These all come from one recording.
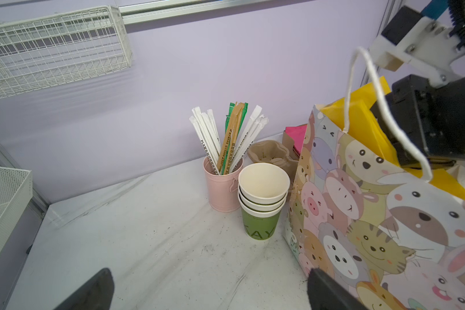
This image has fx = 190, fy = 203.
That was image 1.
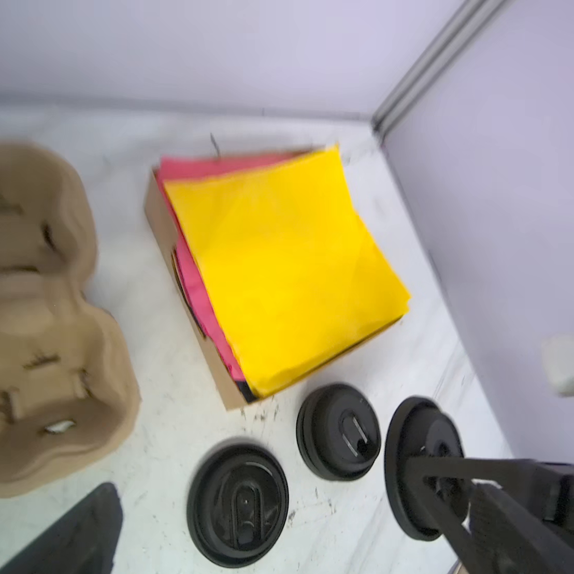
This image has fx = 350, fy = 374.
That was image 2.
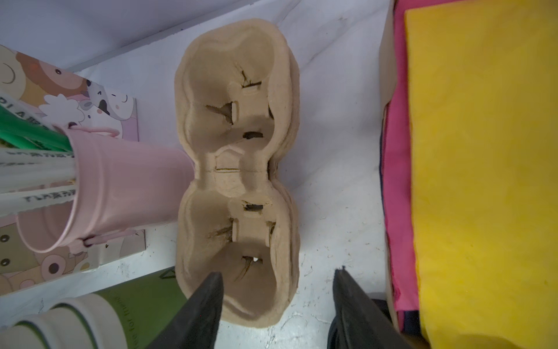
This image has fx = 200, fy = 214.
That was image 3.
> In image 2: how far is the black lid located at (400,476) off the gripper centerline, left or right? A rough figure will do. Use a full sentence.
To be in line with the black lid located at (400,476), the fingertips should slide 70 millimetres right.
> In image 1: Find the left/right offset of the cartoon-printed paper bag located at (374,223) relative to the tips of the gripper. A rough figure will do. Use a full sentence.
The left-right offset of the cartoon-printed paper bag located at (374,223) with respect to the end effector is 158 millimetres right.
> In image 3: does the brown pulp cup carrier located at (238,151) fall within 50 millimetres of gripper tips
No
